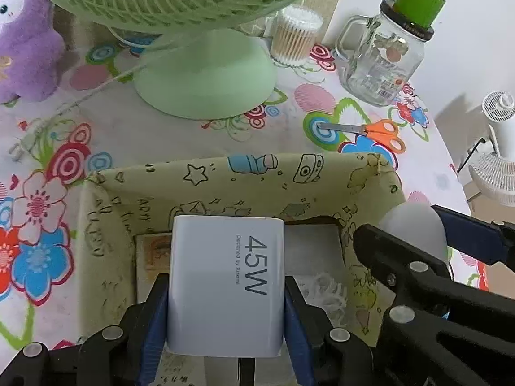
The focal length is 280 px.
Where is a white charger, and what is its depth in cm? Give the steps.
Pixel: (226, 296)
Edge pixels: (169, 285), (283, 288)
Span in the image = √((283 − 169)² + (288 − 285)²) = 114 px
Actual span ≈ 4.3 cm
Distance = focal length × actual span / span in the image = 280 × 4.3 / 114 = 10.6 cm
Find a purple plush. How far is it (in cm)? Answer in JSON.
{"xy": [19, 45], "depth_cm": 20.5}
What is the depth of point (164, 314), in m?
0.096
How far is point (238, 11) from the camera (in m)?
0.158
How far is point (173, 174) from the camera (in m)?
0.146
